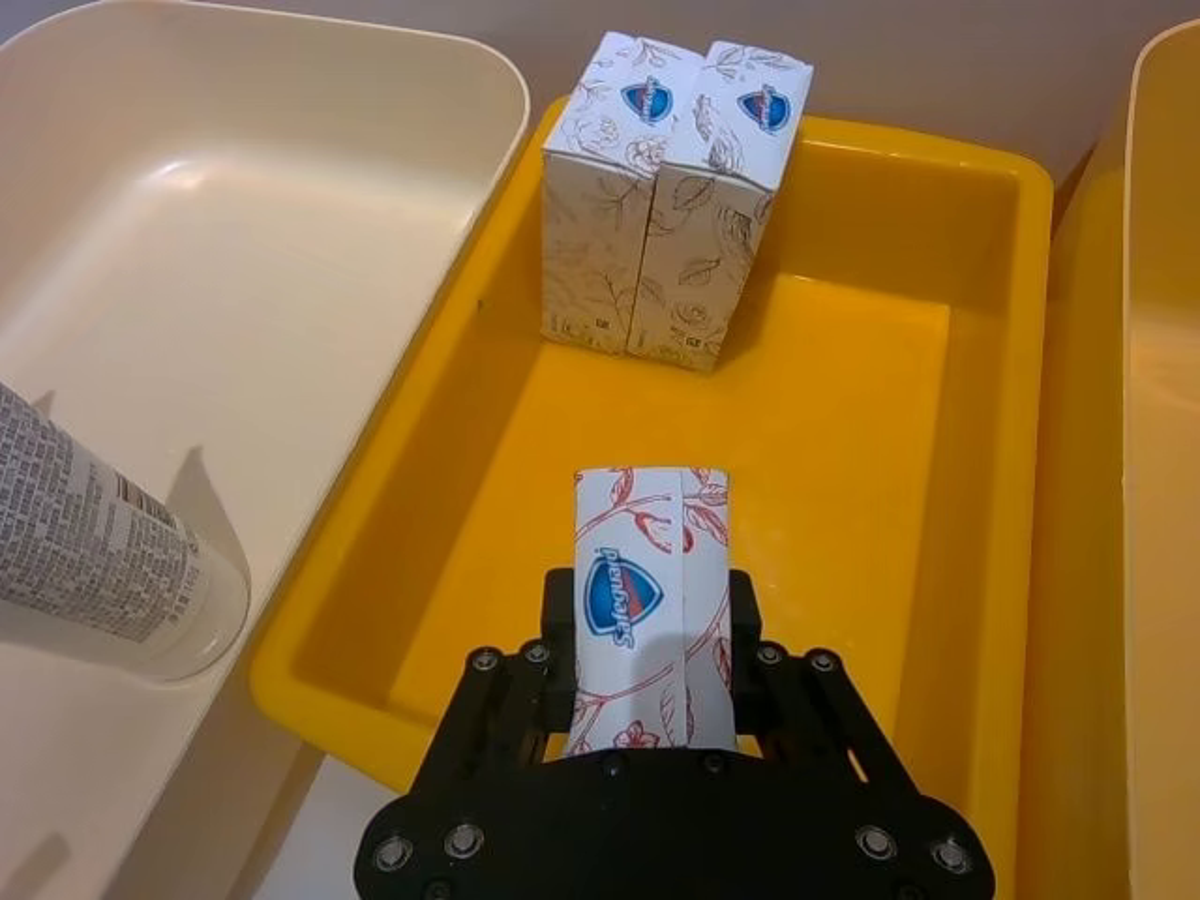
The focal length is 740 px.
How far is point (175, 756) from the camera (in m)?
0.166
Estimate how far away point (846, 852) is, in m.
0.101
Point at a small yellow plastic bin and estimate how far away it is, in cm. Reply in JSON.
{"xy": [865, 411], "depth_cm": 28.4}
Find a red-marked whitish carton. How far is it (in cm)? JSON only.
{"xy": [735, 135], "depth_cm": 21.4}
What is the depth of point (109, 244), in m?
0.359
